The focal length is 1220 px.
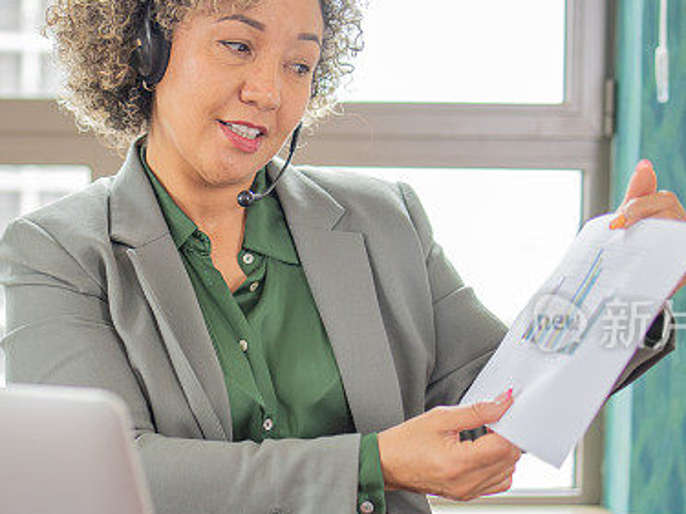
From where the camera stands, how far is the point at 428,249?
1.78m

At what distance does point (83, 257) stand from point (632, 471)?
1.38 m

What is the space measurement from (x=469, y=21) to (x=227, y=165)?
1176mm

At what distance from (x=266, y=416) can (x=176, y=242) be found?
0.27 metres

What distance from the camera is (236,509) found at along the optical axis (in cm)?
130

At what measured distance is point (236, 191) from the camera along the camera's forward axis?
1.71m

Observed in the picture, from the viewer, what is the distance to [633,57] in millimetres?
2519

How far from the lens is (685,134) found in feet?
8.14

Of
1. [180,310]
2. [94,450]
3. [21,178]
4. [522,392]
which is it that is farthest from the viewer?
[21,178]

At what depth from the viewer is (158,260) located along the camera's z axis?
155 cm

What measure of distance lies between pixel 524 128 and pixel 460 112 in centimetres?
14

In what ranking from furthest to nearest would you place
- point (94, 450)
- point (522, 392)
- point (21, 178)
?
point (21, 178)
point (522, 392)
point (94, 450)

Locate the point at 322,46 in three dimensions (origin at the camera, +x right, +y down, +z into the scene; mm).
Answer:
(-32, -316, 1856)

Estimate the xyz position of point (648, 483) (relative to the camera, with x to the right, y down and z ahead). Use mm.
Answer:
(605, 453, 2482)

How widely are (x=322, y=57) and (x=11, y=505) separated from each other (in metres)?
1.16

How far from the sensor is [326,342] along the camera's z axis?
1634mm

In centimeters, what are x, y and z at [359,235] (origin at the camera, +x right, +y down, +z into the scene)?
(2, -3, 171)

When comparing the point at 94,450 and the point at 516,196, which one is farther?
the point at 516,196

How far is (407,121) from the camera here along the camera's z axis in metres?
2.57

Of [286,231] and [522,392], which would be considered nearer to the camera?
[522,392]

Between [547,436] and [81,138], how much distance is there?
1.53 metres

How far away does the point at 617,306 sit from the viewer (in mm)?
1203

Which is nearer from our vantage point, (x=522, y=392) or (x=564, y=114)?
(x=522, y=392)
